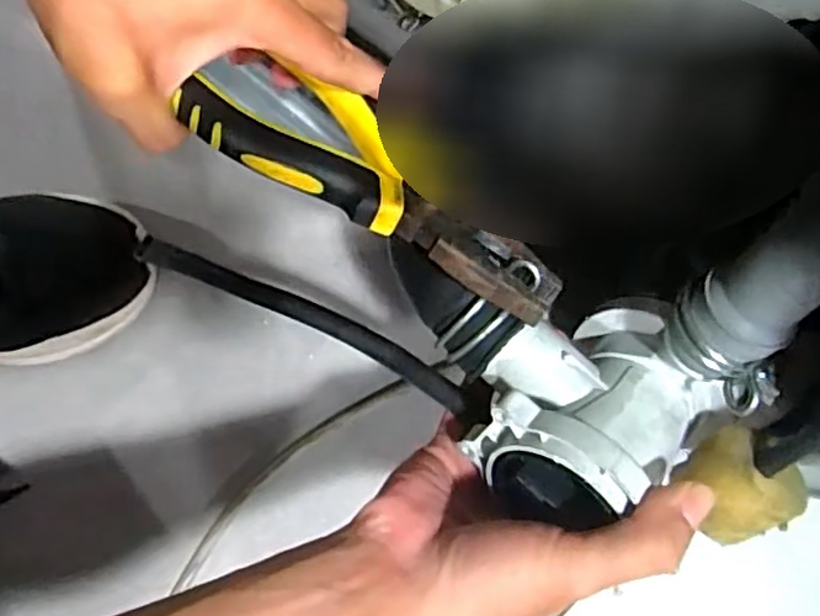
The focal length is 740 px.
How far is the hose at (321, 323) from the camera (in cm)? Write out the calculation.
Edge pixels: (146, 240), (464, 396)
Real span ~ 16.3 cm
Span in the image = sqrt((464 - 146)**2 + (396 - 240)**2) = 354 px
Distance = focal length * real span / span in the image = 740 * 16.3 / 354 = 34.1 cm
